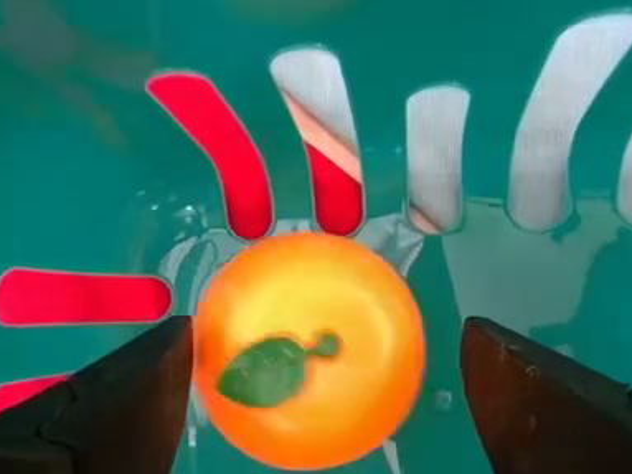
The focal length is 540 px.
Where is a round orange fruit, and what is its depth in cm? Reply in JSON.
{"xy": [307, 327], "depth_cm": 10.3}
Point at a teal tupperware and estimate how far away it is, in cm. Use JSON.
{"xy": [568, 78], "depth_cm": 10.5}
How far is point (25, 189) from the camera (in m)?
0.116
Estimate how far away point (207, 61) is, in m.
0.101
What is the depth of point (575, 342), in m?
0.138
